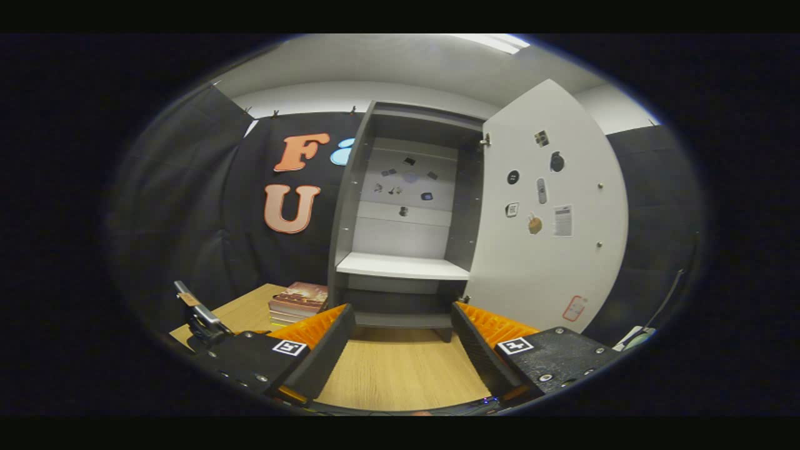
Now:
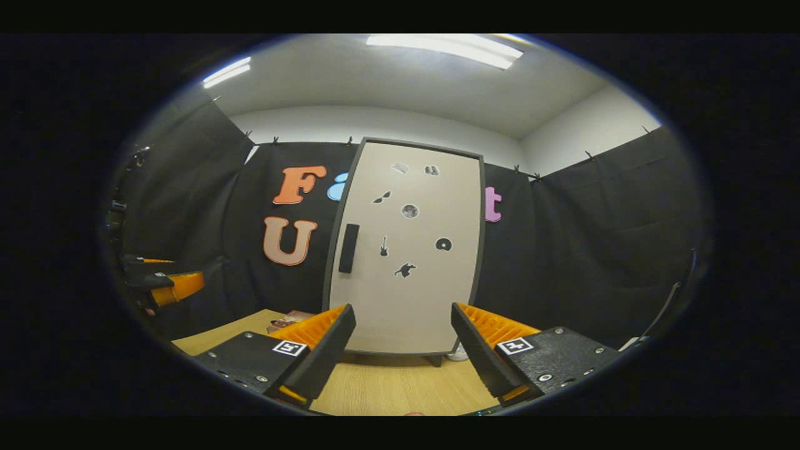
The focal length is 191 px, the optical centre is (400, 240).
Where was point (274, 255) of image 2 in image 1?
[276, 223]
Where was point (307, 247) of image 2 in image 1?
[310, 213]
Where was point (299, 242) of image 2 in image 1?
[301, 208]
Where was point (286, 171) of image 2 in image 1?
[287, 140]
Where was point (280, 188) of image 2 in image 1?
[281, 156]
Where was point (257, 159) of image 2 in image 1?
[257, 132]
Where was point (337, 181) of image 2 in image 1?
[341, 146]
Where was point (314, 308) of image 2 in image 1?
[317, 278]
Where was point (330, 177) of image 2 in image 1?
[334, 143]
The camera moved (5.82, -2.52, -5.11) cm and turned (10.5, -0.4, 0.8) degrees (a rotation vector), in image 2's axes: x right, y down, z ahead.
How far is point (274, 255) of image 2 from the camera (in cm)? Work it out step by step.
Match in image 1: (276, 223)
Lens distortion: too large to triangulate
Depth by eye ≈ 98.4 cm
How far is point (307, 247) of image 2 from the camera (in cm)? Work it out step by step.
Match in image 1: (310, 213)
Lens distortion: too large to triangulate
Depth by eye ≈ 101.9 cm
